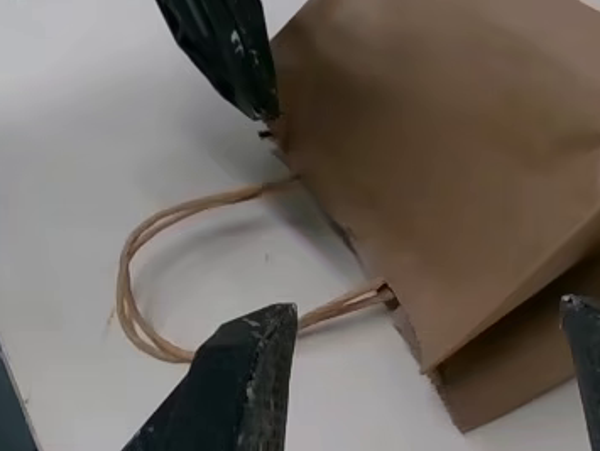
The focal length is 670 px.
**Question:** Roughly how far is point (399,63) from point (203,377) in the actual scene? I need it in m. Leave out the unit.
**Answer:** 0.227

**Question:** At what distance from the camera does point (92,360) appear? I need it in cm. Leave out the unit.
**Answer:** 27.7

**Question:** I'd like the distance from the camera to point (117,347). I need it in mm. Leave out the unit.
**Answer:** 279

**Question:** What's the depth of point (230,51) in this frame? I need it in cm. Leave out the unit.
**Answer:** 25.6

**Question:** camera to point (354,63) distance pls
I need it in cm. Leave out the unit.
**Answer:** 29.8

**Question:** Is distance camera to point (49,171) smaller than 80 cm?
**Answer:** Yes.

